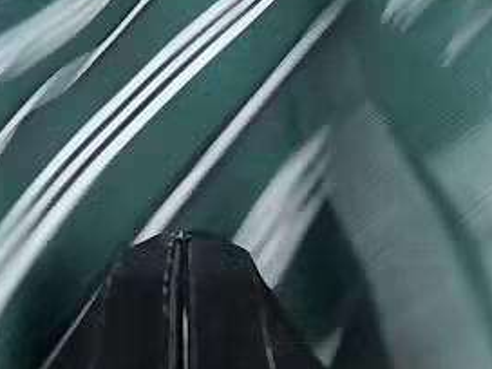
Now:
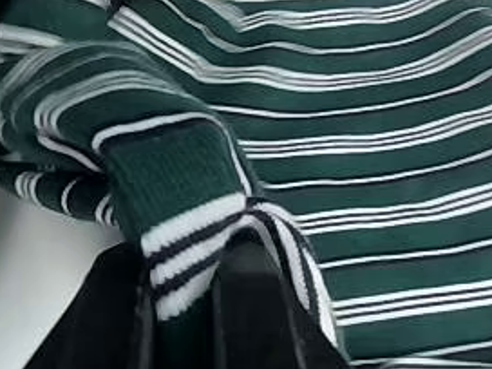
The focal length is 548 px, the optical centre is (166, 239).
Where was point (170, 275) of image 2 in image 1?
moved
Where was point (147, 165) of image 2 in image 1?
moved
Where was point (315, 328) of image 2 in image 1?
on the gripper
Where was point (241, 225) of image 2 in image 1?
moved
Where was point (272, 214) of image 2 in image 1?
moved
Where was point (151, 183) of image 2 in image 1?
moved
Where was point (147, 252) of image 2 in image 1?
moved
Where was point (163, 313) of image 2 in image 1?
moved
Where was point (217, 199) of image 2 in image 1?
moved
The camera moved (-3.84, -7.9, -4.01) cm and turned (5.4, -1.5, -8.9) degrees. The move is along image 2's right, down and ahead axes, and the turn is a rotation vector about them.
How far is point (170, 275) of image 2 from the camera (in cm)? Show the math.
Same point in image 1: it moved, so can't triangulate
Depth ≈ 7.1 cm
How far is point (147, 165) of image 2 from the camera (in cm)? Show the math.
Same point in image 1: it moved, so can't triangulate
Depth ≈ 7.7 cm
